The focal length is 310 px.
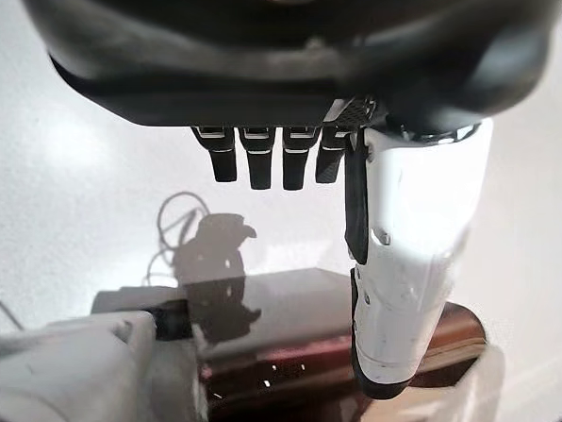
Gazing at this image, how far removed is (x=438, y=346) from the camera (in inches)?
10.42

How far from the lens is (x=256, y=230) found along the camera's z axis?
0.595m

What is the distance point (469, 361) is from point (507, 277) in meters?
0.588

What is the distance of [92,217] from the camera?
517mm

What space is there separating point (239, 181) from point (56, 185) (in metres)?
0.309

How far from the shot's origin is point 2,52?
0.529 meters

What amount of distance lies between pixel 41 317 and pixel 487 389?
0.863 metres

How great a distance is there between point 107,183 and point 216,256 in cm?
22.8

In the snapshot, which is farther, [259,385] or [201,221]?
[201,221]

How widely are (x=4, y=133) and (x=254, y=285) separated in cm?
49.4

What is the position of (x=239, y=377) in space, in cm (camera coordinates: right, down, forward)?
(-2.9, 11.3, 21.0)

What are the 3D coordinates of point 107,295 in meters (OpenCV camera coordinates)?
(-0.281, 0.136, 0.497)

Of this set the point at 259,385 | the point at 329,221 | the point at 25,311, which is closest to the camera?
the point at 259,385

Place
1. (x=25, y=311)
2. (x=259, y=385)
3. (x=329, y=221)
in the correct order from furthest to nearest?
1. (x=329, y=221)
2. (x=25, y=311)
3. (x=259, y=385)

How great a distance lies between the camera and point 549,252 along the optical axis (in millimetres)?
780

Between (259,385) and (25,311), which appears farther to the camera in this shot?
(25,311)

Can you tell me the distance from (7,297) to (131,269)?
174mm

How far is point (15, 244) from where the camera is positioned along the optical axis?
47.8 centimetres

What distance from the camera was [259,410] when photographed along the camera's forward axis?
0.209 metres

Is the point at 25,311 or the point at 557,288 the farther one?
the point at 557,288

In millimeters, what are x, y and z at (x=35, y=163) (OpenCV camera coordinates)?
(-411, -79, 511)

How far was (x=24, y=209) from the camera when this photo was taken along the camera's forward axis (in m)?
0.492

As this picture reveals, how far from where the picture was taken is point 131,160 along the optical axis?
55.7cm
